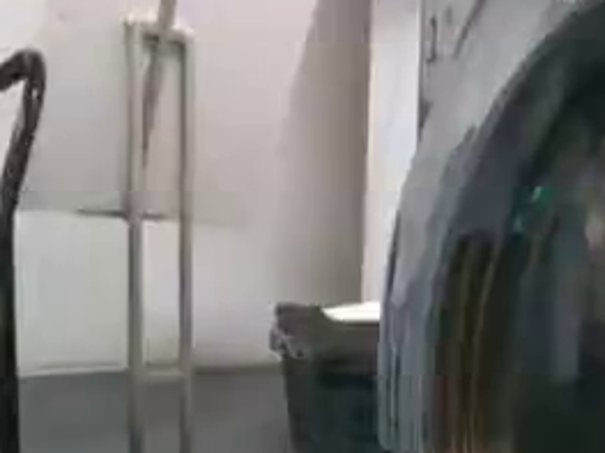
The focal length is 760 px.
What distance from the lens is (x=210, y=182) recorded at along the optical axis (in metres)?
1.671

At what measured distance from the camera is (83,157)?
4.973ft

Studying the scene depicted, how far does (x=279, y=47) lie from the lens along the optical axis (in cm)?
170.9

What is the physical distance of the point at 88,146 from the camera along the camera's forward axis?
59.66 inches

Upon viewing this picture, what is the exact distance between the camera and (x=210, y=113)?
164.5 centimetres

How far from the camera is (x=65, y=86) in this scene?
1.479 meters

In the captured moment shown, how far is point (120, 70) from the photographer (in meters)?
1.526

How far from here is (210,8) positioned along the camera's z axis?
1.600 m

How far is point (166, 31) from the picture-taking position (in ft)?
5.119
